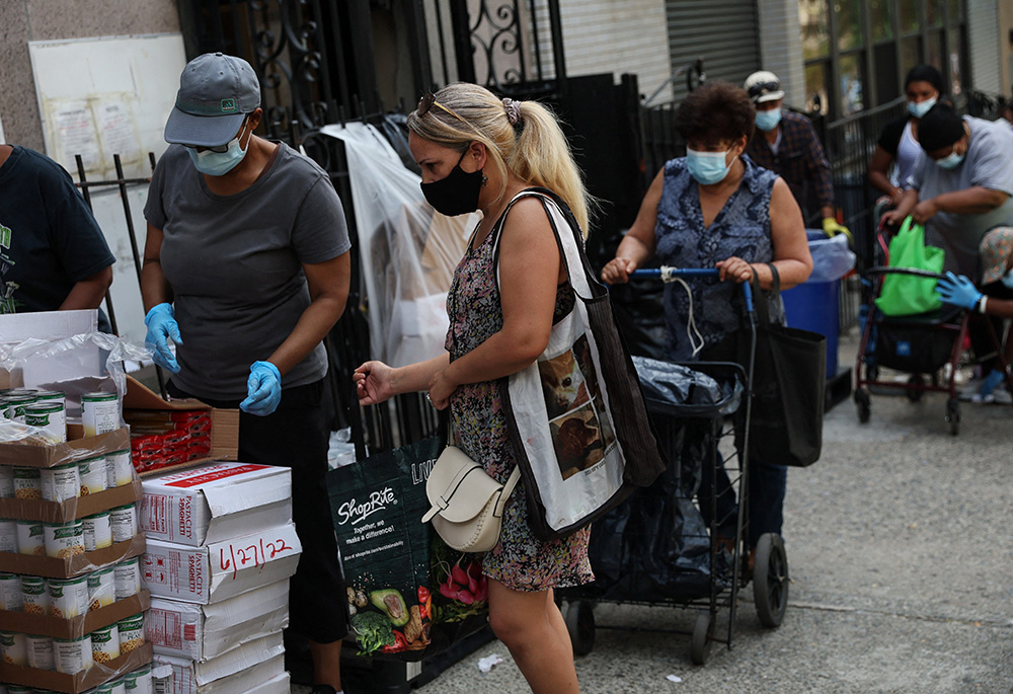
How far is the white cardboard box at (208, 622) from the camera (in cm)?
298.0
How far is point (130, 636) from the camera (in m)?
2.930
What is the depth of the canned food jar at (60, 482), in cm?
273.2
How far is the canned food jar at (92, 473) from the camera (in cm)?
279.7
